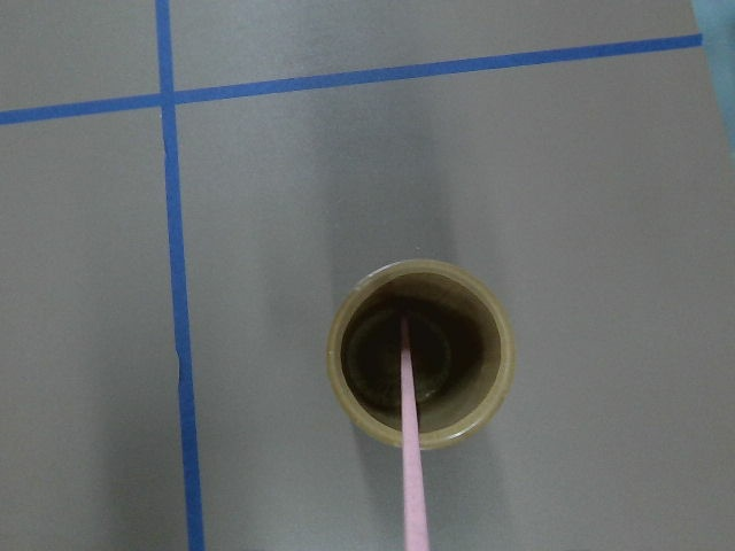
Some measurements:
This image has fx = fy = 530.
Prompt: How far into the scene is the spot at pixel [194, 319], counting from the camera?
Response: About 35.7 centimeters from the camera.

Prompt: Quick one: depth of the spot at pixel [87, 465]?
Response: Close to 34.1 centimeters.

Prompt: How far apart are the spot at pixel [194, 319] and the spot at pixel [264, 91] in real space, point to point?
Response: It comes to 17.1 centimeters.

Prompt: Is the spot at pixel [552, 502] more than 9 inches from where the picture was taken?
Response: Yes.

